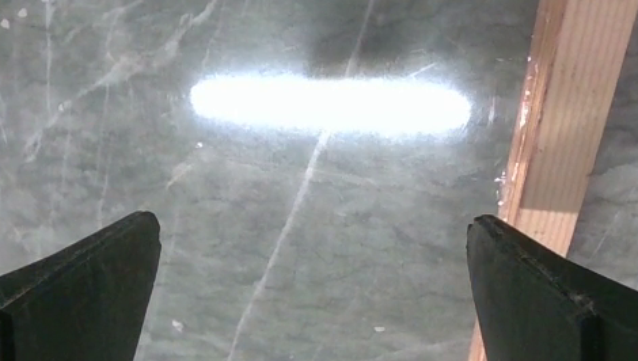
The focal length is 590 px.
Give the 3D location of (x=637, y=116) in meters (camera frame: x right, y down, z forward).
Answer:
(0.085, -0.017, 0.154)

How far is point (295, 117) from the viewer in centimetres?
19.2

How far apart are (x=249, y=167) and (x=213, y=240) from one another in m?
0.04

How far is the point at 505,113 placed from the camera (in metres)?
0.17

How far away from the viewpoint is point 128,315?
0.13 m

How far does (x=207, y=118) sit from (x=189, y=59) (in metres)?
0.02

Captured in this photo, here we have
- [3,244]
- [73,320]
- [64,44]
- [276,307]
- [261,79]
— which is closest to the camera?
[73,320]

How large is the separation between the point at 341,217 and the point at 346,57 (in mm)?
60

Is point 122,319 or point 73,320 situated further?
point 122,319

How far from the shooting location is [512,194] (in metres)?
0.17

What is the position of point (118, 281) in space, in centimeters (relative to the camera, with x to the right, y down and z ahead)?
(-4.1, 2.1, 12.4)

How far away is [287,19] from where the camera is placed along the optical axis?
0.17 metres

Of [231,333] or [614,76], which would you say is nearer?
[614,76]

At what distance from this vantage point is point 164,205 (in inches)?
9.27

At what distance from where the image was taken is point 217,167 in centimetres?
21.5

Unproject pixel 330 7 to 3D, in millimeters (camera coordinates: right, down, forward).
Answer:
(3, -50, 168)

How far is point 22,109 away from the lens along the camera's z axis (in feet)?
0.77

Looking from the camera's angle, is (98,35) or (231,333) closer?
(98,35)

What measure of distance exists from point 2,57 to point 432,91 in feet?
0.54

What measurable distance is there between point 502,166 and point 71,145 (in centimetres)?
16.6

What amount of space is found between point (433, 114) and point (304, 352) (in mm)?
127

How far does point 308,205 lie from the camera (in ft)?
0.69

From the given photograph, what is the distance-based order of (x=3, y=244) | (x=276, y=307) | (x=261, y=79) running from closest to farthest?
(x=261, y=79)
(x=276, y=307)
(x=3, y=244)
